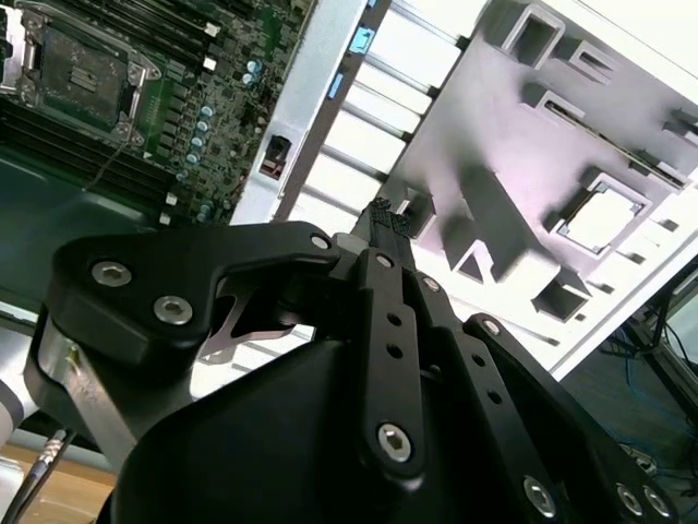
Operator: What distance is the spot at [462, 168] from the camera at (millimeters)? Return JSON.
Robot: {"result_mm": 361}
Operator: What's the camera depth reading for the spot at [606, 38] (millimeters)? Return JSON.
Robot: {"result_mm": 306}
Operator: What's the range from the camera to the spot at [63, 265] (millimeters)? Return JSON.
Robot: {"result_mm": 71}
